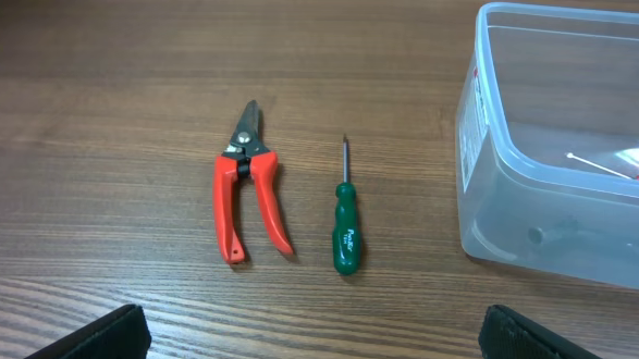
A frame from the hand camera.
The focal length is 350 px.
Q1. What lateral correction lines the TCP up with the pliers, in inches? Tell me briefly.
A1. Maybe 2.2 inches left.

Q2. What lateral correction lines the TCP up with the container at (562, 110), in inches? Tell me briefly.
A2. Maybe 8.6 inches right.

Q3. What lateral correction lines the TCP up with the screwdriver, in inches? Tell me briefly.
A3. Maybe 0.8 inches right.

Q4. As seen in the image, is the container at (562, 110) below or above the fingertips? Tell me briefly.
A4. The container at (562, 110) appears above the fingertips in the image.

